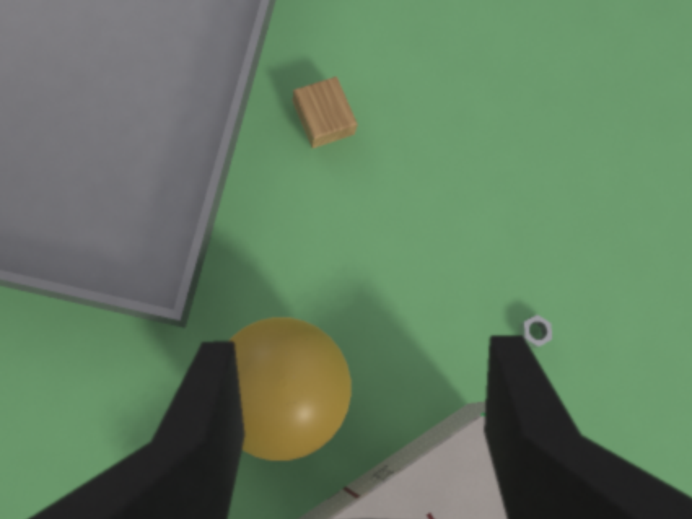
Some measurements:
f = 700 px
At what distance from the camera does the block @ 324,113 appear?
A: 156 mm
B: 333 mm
B

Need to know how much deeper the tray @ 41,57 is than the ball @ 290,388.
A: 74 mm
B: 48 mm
A

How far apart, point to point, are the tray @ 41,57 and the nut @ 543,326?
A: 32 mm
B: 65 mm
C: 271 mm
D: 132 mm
C

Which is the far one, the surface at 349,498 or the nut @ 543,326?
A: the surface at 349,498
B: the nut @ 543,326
B

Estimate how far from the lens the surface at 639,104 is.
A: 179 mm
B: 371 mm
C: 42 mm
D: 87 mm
B

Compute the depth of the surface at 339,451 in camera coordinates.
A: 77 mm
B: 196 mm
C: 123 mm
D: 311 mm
D

